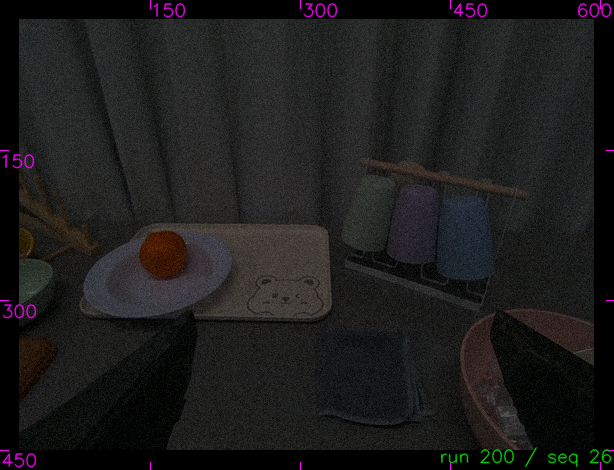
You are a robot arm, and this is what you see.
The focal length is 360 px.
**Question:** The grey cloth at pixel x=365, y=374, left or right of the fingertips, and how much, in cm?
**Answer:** right by 6.2 cm

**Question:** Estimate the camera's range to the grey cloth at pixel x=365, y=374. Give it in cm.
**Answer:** 43.6 cm

